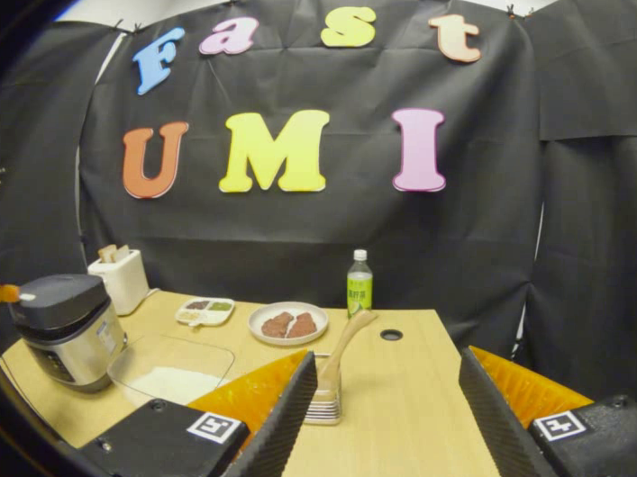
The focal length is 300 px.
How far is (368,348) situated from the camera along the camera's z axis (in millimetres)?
562

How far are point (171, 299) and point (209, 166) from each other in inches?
19.15

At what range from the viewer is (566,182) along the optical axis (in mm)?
598

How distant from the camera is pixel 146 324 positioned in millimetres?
635

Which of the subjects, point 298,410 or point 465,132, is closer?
point 298,410

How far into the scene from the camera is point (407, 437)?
297 millimetres

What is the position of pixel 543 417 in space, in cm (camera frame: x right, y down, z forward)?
(7.2, 7.1, 5.6)

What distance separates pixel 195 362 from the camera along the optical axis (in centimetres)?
50.1

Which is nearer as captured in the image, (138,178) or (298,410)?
(298,410)

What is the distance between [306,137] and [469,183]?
0.527m

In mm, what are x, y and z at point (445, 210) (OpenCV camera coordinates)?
(379, -100, 805)

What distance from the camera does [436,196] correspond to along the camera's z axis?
79.6 centimetres

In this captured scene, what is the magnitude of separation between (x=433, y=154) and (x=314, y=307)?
587 millimetres

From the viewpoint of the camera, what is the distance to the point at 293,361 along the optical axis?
0.131 m

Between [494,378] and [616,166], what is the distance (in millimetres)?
782

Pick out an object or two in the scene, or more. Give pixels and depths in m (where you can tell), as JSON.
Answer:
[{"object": "holder", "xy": [324, 400], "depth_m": 0.339}, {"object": "dish", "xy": [170, 367]}, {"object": "cooker", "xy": [68, 329]}, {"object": "bottle", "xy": [359, 283], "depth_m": 0.649}, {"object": "toaster", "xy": [119, 274]}, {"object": "bare table", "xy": [395, 453], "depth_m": 0.269}]

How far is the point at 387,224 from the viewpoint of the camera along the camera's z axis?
828 millimetres

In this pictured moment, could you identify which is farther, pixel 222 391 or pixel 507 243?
pixel 507 243
